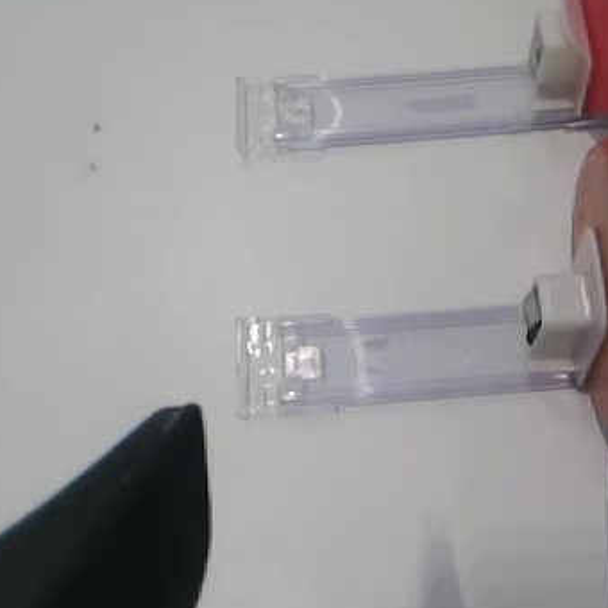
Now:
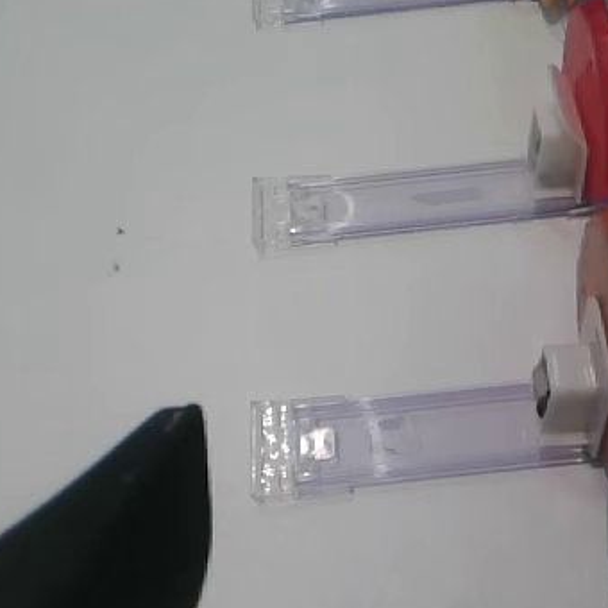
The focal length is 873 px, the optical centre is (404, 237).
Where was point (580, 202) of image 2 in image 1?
[579, 116]
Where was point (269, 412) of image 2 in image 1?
[254, 328]
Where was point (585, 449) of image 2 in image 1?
[571, 376]
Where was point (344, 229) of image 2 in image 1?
[332, 136]
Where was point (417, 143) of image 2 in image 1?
[411, 44]
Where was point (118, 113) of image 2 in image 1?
out of view
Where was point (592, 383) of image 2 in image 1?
[585, 315]
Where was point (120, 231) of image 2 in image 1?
[96, 130]
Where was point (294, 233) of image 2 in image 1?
[279, 139]
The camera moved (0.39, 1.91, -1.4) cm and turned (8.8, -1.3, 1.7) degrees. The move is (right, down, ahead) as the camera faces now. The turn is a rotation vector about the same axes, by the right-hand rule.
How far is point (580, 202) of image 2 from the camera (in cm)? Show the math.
Same point in image 1: (579, 116)
Lens distortion: small
Without the rotation = (579, 116) rotated by (-8.8, 1.3, -1.7) degrees = (596, 245)
Disparity in y = 245 − 202 = 43 px
Pixels from centre = 245 − 237 = 8 px
Depth = (focal length × move down − pixels from centre × move ahead) ÷ disparity = (873 × 1.91 − 8 × (-1.4)) ÷ 43 = (1667.43 − (-11.2)) ÷ 43 = 1678.63 ÷ 43 = 39.0 cm
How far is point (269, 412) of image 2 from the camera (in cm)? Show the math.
Same point in image 1: (254, 328)
Lens distortion: small
Without the rotation = (254, 328) rotated by (-8.8, 1.3, -1.7) degrees = (275, 471)
Disparity in y = 471 − 412 = 59 px
Pixels from centre = 471 − 237 = 234 px
Depth = (focal length × move down − pixels from centre × move ahead) ÷ disparity = (873 × 1.91 − 234 × (-1.4)) ÷ 59 = (1667.43 − (-327.6)) ÷ 59 = 1995.03 ÷ 59 = 33.8 cm
